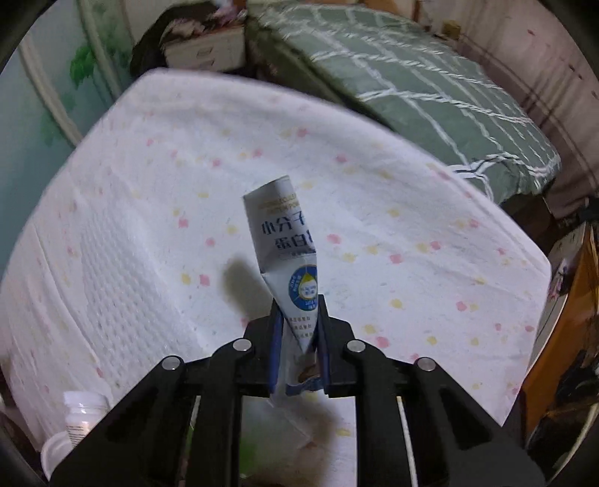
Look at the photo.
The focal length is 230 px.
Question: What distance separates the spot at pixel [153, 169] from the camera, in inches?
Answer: 7.2 inches

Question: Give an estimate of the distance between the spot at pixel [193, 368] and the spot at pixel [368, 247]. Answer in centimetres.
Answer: 13.7 centimetres

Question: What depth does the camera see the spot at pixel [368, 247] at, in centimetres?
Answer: 16.3 centimetres

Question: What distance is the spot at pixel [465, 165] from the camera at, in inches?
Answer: 17.2 inches

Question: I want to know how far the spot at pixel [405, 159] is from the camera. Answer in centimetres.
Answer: 17.5 centimetres

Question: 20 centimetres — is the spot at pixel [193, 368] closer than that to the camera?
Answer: yes

